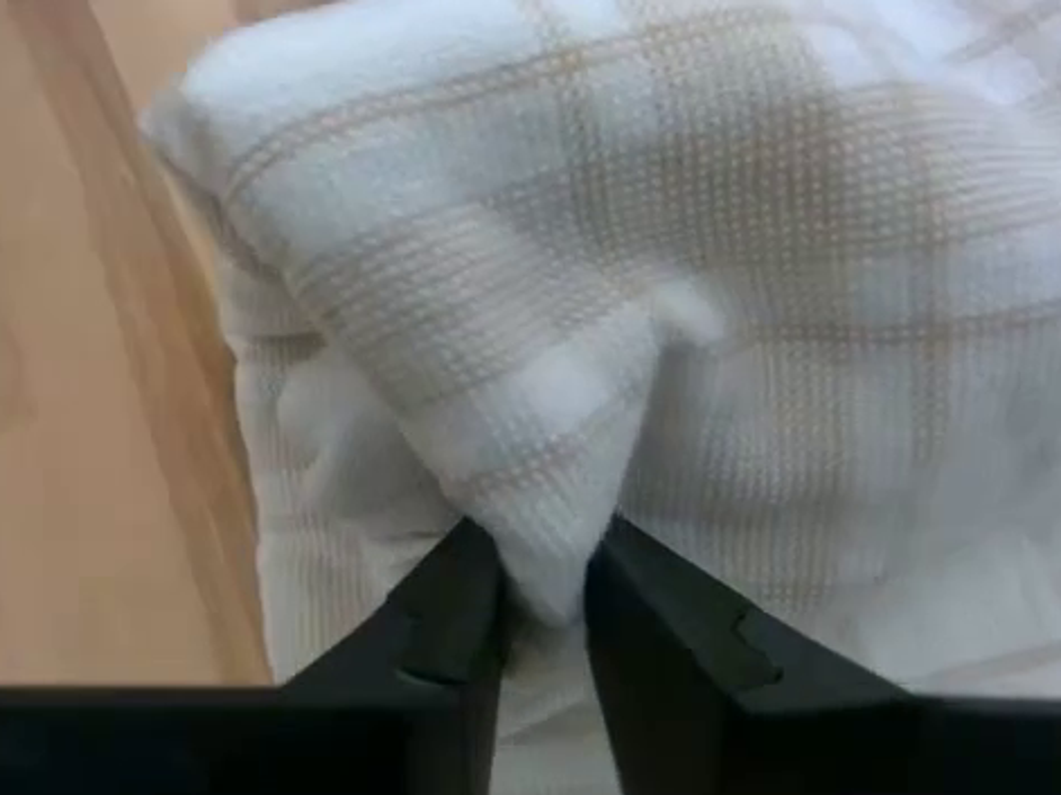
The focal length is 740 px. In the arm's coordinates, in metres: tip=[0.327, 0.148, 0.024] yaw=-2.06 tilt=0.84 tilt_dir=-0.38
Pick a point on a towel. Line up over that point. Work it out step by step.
Towel: pixel (530, 501)
Going straight down, the gripper lands at: (547, 535)
Gap right in the picture ≈ -0.002 m
Gap up in the picture ≈ -0.001 m
Picture right, in the arm's axes = (cos(yaw), sin(yaw)) = (cos(-2.06), sin(-2.06)) = (-0.470, -0.883)
Picture up, in the arm's axes = (-sin(yaw), cos(yaw)) = (0.883, -0.470)
Move = gap right × picture right + gap up × picture up = -0.002 × (-0.470, -0.883) + (-0.001) × (0.883, -0.470) = (0.000, 0.002) m
Target = tip + move = (0.327, 0.148) + (0.000, 0.002) = (0.327, 0.150) m
Length of the move = √(0.000² + 0.002²) = 0.002 m
Lined up already (within 0.02 m)? 0.002 < 0.02, so yes
